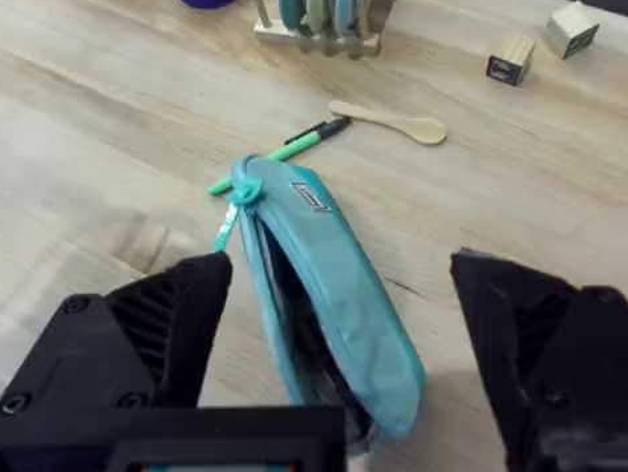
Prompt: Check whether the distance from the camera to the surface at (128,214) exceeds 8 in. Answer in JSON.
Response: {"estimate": true}

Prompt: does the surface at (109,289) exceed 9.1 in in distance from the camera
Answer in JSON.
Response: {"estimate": true}

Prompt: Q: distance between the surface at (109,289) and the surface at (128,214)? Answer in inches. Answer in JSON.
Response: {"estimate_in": 2.8}

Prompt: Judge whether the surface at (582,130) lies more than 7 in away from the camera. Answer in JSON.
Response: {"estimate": true}

